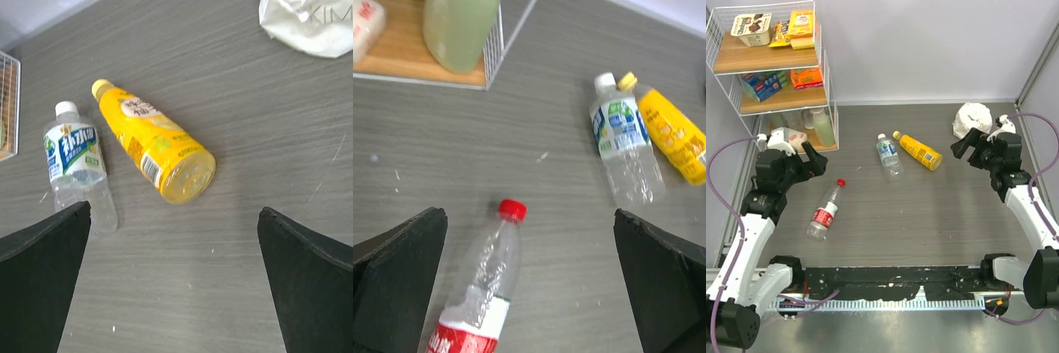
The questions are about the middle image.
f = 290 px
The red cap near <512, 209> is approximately 2.2 centimeters in width.
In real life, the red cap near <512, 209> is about 3.1 centimeters long.
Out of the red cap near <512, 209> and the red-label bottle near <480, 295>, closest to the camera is the red-label bottle.
